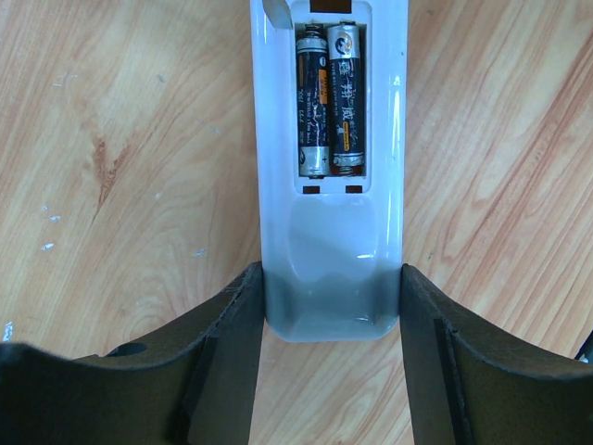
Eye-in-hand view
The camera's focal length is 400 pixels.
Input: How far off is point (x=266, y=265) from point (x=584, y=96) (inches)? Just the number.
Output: 5.3
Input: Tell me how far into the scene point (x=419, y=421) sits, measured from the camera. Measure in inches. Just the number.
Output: 4.3
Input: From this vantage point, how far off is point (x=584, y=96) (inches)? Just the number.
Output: 5.5
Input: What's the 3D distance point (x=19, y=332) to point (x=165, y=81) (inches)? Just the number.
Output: 4.3
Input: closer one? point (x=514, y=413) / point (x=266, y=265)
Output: point (x=514, y=413)
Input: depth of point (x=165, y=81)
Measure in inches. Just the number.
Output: 5.7
